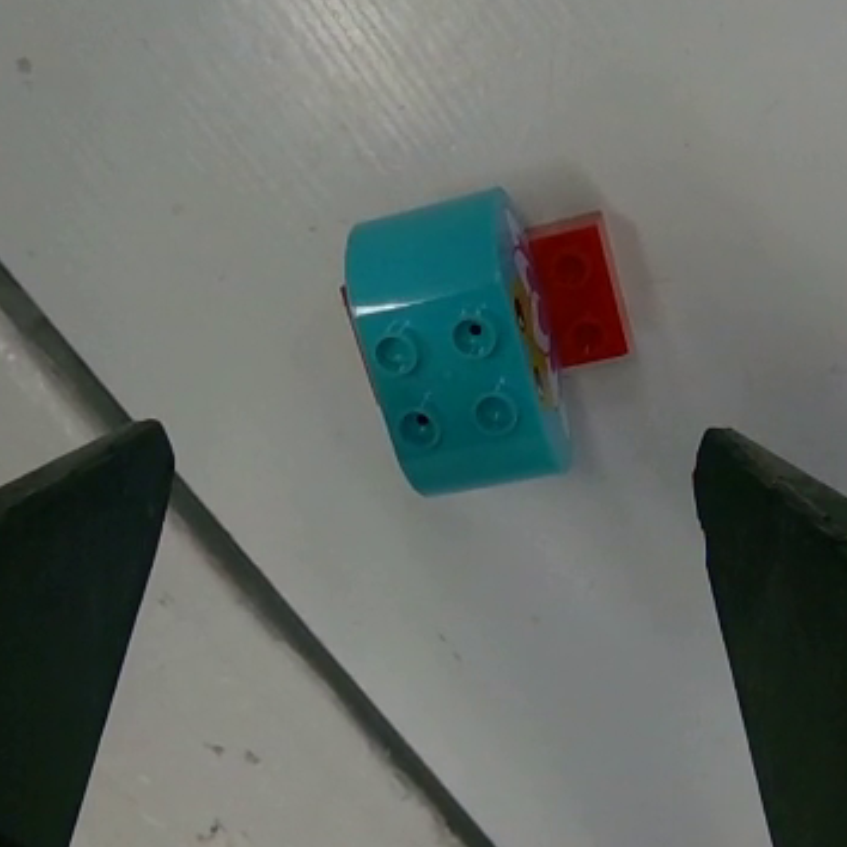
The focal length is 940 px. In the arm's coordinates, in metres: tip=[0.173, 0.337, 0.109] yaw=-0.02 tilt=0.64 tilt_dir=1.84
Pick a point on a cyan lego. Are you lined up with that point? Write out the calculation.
Cyan lego: at (446, 300)
Where the gripper would land, going straight down: (475, 375)
Gap right in the picture ≈ -0.006 m
Gap up in the picture ≈ 0.015 m
Picture right, in the arm's axes = (cos(yaw), sin(yaw)) = (cos(-0.02), sin(-0.02)) = (1.000, -0.020)
Picture up, in the arm's axes = (-sin(yaw), cos(yaw)) = (0.020, 1.000)
Move = gap right × picture right + gap up × picture up = -0.006 × (1.000, -0.020) + 0.015 × (0.020, 1.000) = (-0.006, 0.015) m
New position = tip + move = (0.173, 0.337) + (-0.006, 0.015) = (0.167, 0.352) m
Distance to move = √((-0.006)² + 0.015²) = 0.016 m
Lined up (within 0.02 m)? 0.016 < 0.02, so yes
